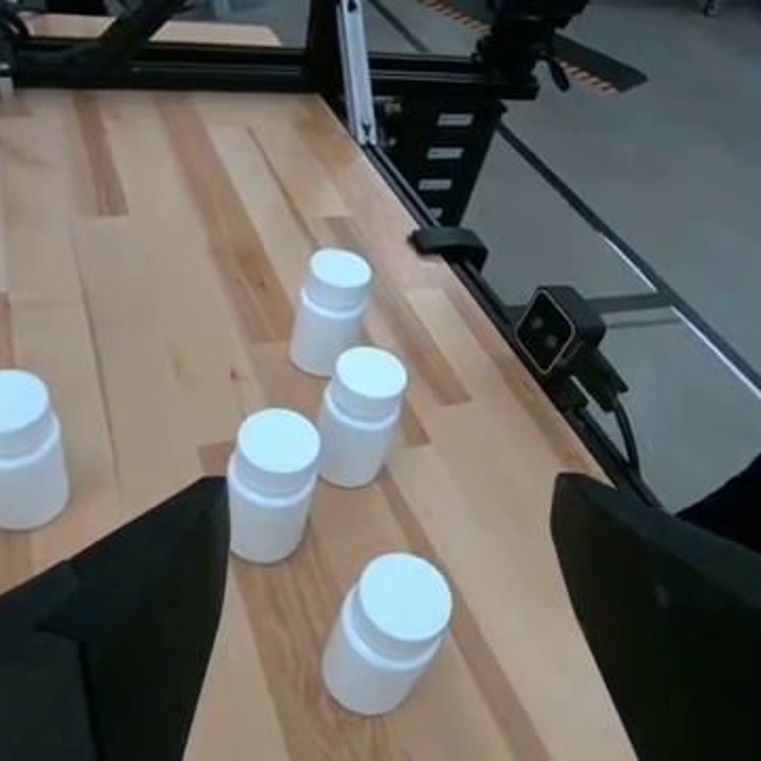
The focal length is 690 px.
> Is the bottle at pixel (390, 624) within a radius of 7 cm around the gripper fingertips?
No.
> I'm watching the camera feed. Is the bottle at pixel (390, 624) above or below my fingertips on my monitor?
Below.
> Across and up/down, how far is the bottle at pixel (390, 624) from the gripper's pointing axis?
0.9 cm to the right, 10.7 cm down.
